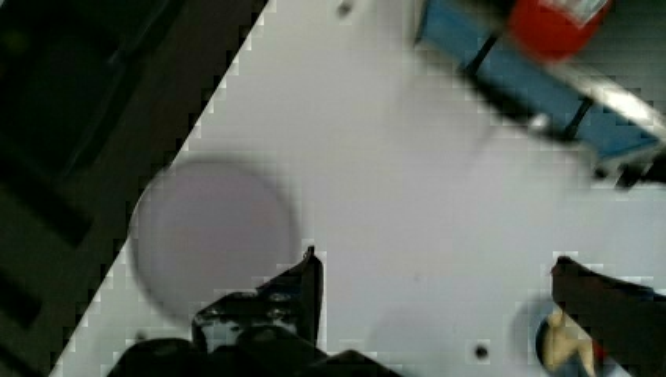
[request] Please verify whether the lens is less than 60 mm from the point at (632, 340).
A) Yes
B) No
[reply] B
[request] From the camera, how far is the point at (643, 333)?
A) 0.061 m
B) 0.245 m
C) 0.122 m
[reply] C
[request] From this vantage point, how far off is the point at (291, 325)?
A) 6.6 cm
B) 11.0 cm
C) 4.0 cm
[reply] B
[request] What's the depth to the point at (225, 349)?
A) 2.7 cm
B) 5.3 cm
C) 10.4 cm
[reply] C
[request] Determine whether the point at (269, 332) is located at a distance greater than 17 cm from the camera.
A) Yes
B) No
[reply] B
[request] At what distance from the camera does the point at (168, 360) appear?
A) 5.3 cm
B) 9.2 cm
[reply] B
